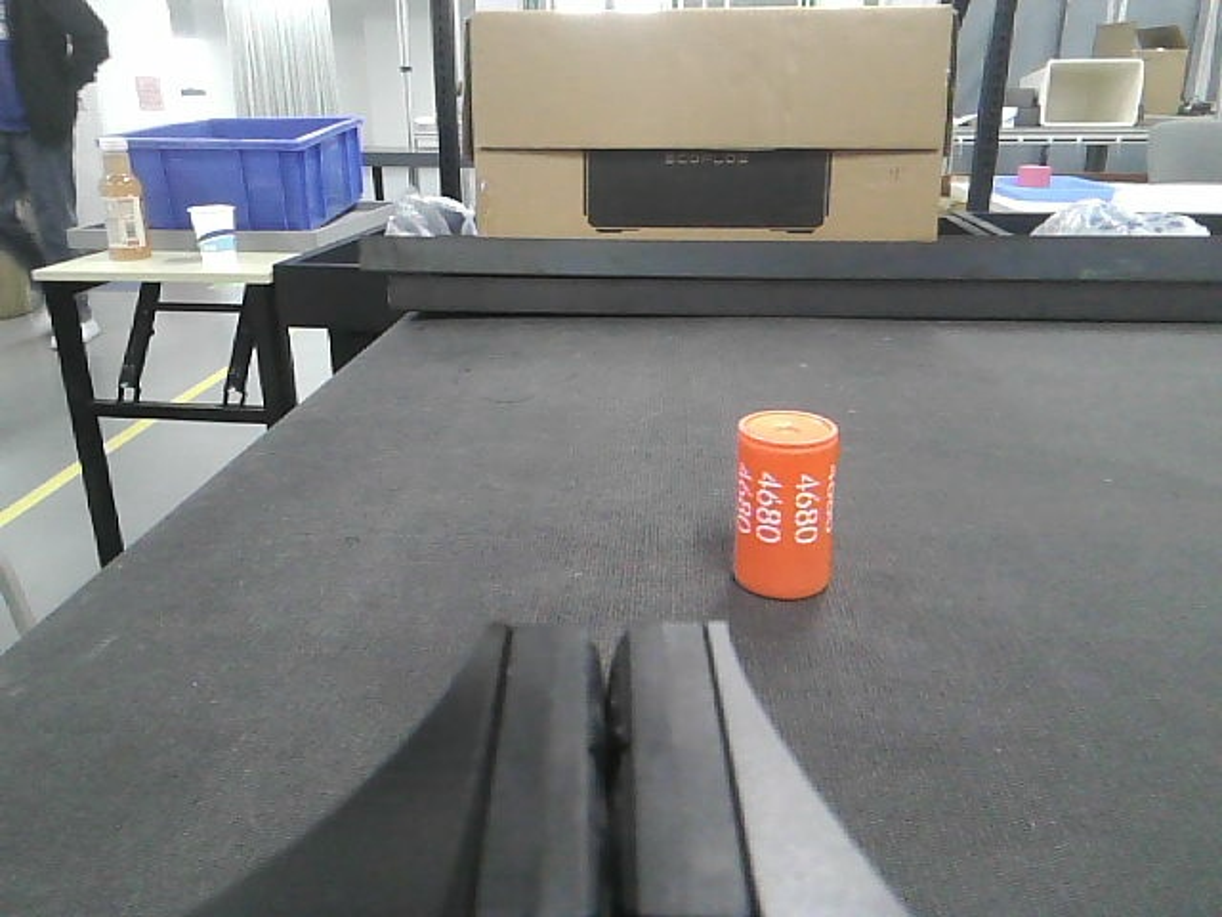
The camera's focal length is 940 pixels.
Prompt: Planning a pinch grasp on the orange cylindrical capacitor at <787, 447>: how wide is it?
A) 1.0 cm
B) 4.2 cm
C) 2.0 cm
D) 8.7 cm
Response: B) 4.2 cm

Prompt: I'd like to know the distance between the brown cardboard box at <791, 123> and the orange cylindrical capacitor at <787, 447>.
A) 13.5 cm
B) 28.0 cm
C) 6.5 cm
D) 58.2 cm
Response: D) 58.2 cm

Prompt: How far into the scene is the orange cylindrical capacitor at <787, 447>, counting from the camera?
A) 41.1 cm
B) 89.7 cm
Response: A) 41.1 cm

